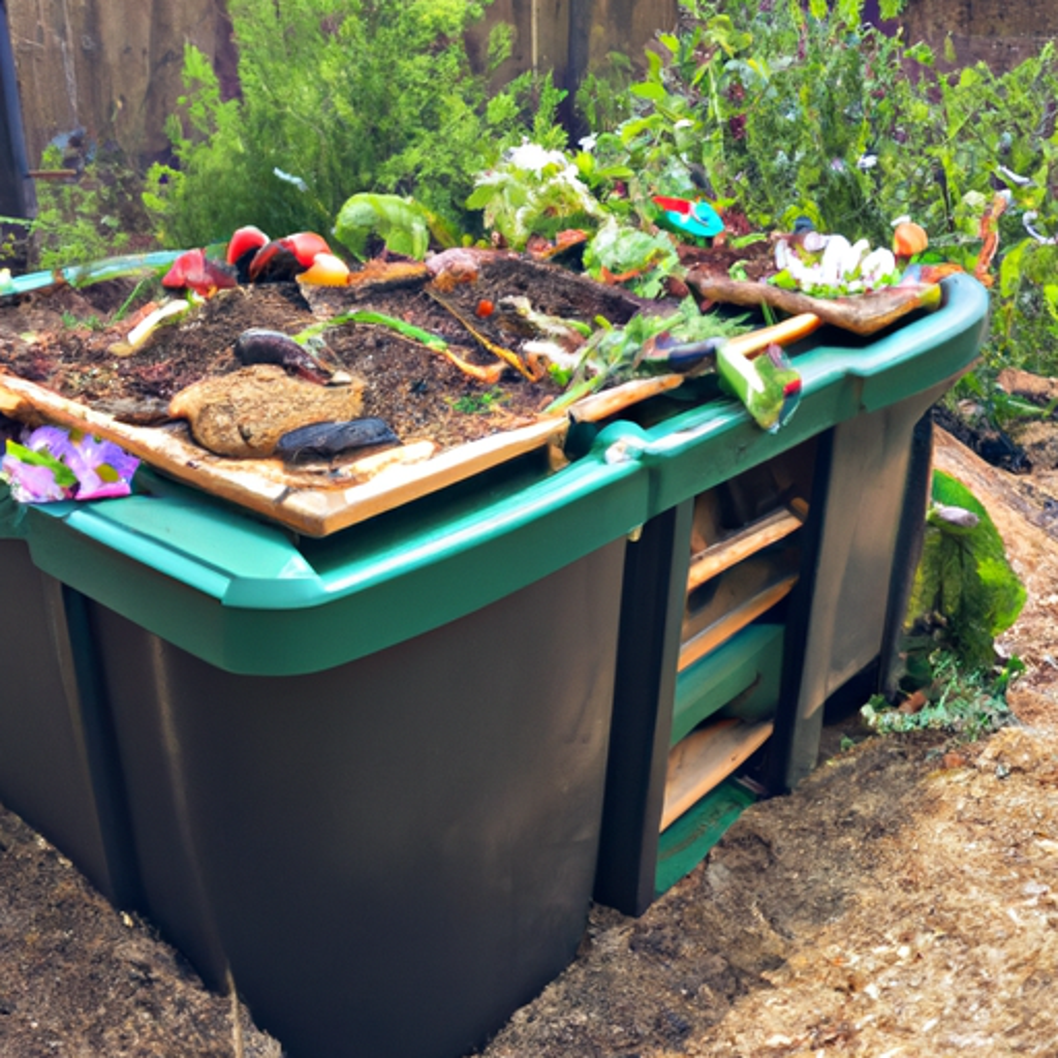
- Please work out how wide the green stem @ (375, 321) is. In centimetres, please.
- 1.3 centimetres
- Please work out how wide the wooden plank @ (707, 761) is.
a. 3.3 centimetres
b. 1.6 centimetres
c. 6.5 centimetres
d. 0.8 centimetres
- c. 6.5 centimetres
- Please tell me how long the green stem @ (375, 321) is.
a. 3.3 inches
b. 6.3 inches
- b. 6.3 inches
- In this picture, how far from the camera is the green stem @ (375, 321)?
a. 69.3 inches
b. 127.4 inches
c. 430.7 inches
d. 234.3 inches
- a. 69.3 inches
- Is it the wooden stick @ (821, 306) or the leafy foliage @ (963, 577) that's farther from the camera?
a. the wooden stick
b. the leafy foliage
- b. the leafy foliage
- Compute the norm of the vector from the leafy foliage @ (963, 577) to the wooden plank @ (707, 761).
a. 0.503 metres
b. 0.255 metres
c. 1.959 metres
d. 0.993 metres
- a. 0.503 metres
